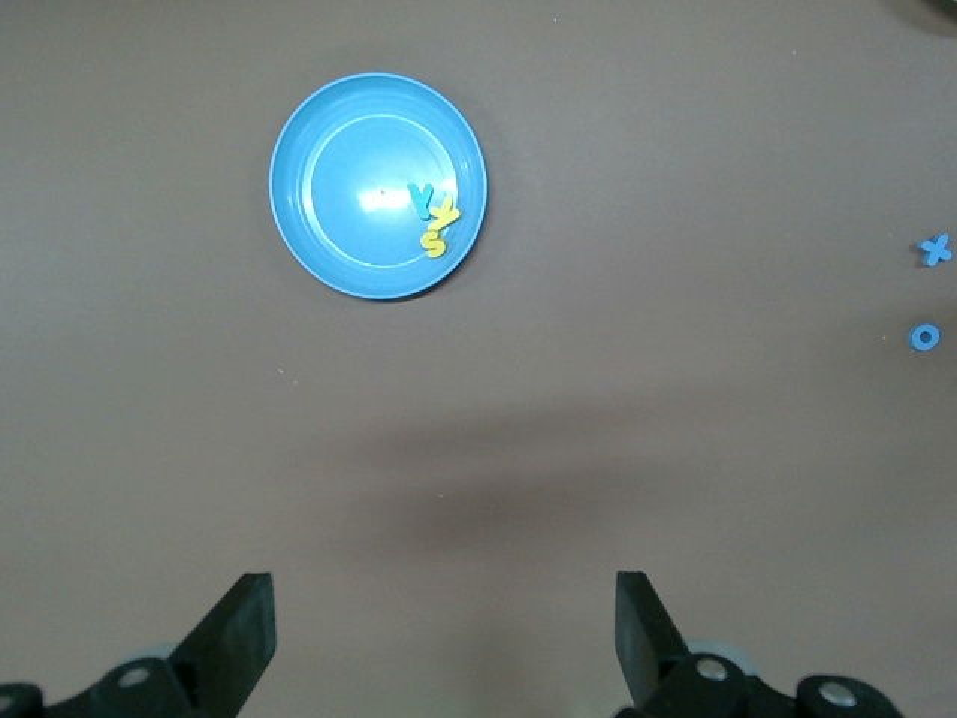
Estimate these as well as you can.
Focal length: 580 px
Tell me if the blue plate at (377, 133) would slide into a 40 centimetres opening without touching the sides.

Yes

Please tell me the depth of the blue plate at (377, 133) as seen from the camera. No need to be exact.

The blue plate at (377, 133) sits about 53 centimetres away.

